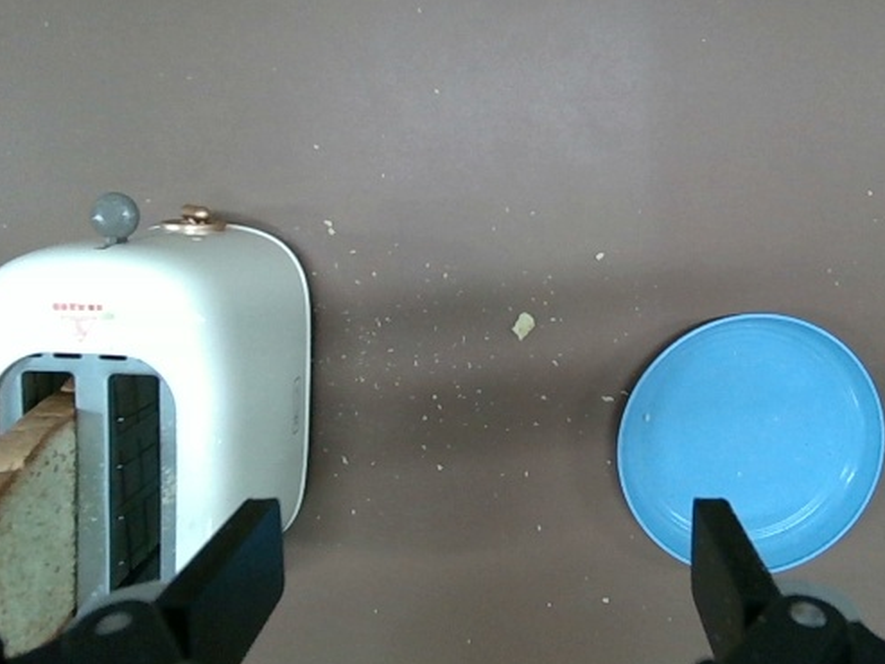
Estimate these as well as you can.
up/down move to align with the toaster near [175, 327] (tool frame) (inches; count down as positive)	-0.3
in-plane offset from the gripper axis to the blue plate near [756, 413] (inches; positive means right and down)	7.0, 3.6
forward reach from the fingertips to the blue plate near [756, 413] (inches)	13.7
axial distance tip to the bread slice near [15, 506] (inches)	5.2
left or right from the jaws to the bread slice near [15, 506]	left
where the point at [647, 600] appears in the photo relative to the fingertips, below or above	below
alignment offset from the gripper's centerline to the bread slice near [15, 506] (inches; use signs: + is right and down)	-8.5, 2.4
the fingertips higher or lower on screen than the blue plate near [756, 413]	lower
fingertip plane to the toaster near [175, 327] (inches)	6.9
